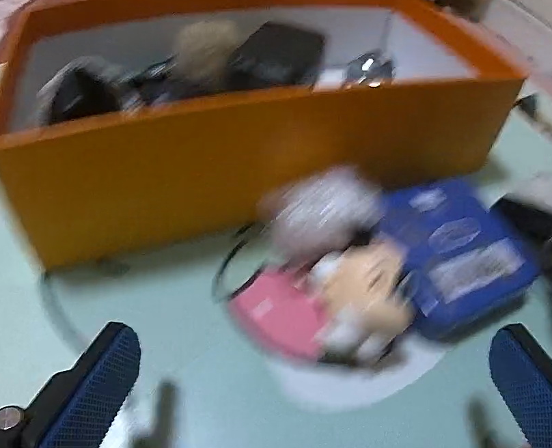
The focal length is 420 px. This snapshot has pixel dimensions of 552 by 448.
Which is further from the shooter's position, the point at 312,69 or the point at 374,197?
the point at 312,69

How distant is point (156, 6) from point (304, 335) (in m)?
0.184

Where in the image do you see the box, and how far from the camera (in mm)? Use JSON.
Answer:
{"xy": [246, 167], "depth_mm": 147}

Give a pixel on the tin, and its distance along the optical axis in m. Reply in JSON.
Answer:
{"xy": [458, 256], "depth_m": 0.156}

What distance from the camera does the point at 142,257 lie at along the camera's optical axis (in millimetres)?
167

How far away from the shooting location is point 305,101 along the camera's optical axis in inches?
5.25

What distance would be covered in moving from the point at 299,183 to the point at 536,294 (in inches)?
4.92

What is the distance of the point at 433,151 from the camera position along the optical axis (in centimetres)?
18.8

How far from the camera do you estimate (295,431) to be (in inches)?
5.04

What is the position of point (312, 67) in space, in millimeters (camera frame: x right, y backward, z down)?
(17, -198, -77)

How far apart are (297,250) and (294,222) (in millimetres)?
10

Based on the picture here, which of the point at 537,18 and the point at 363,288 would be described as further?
the point at 537,18

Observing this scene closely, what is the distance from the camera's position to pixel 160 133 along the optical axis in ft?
0.398

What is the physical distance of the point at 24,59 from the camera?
16.7 cm

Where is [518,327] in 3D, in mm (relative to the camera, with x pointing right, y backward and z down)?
(65, -98, 29)

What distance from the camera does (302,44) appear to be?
20.3 cm

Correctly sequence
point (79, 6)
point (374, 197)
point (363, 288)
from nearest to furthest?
1. point (363, 288)
2. point (374, 197)
3. point (79, 6)

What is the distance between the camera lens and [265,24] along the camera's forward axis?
0.701 feet

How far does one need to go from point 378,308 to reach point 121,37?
0.624ft
